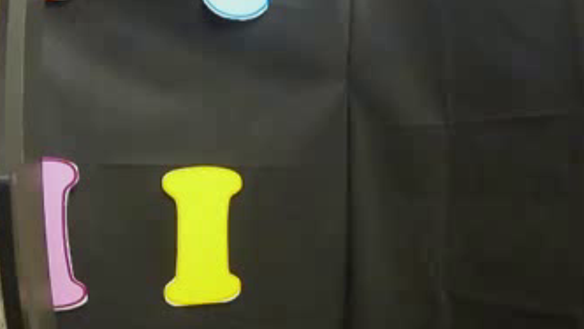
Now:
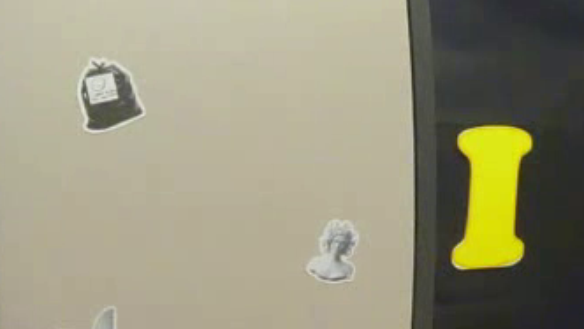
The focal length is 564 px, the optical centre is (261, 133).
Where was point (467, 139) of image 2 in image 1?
[172, 180]
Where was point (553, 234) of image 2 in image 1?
[270, 271]
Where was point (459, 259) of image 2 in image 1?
[172, 297]
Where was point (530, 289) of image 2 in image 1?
[249, 324]
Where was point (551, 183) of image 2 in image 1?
[266, 221]
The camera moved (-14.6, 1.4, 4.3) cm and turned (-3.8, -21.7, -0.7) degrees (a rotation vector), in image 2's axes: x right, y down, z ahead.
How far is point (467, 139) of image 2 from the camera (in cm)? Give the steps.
Match in image 1: (172, 180)
Lens distortion: too large to triangulate
Depth by eye ≈ 96.7 cm
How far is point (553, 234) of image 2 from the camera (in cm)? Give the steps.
Match in image 1: (270, 271)
Lens distortion: too large to triangulate
Depth by eye ≈ 96.7 cm
